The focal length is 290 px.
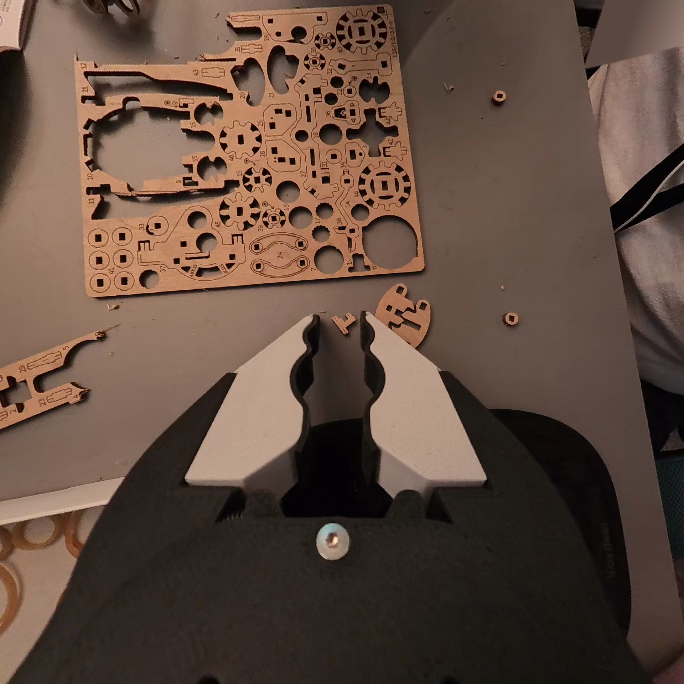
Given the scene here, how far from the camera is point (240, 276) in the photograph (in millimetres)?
155

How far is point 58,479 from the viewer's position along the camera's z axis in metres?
0.142

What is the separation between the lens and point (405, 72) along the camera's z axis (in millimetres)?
176

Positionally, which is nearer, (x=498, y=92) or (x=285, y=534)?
(x=285, y=534)

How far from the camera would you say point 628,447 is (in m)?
0.158

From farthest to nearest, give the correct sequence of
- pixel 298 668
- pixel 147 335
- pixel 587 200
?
pixel 587 200
pixel 147 335
pixel 298 668

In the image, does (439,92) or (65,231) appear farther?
(439,92)

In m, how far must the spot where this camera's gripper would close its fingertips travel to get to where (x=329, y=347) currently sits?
0.019

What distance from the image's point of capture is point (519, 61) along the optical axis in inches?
7.09

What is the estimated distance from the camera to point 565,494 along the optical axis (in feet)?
0.445

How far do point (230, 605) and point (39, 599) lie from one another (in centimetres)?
17.6

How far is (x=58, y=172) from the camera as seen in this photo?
158 millimetres

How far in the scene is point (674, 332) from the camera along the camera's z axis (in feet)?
0.648

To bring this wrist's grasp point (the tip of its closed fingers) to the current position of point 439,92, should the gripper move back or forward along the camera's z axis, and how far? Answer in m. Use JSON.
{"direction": "forward", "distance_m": 0.023}

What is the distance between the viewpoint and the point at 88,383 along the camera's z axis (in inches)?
5.82

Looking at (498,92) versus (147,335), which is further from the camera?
(498,92)

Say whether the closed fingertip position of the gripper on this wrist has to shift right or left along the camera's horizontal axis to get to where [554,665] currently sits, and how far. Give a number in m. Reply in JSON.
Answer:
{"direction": "right", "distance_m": 0.029}

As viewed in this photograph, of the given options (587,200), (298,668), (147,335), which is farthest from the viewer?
(587,200)

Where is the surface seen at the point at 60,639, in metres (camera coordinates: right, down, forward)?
(-0.042, 0.045, 0.043)

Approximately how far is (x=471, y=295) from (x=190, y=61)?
0.700 ft

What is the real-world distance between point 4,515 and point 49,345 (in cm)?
7.7

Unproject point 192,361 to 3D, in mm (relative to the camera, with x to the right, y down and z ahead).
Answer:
(-79, 10, 152)

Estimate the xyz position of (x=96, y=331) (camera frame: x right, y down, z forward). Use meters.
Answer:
(-0.126, -0.005, 0.148)

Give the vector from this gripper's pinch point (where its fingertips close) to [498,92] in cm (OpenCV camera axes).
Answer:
(9.5, -13.7, 2.1)

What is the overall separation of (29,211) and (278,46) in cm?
16.8

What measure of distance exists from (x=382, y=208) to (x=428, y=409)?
12.5cm

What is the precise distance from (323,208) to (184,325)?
10.0 cm
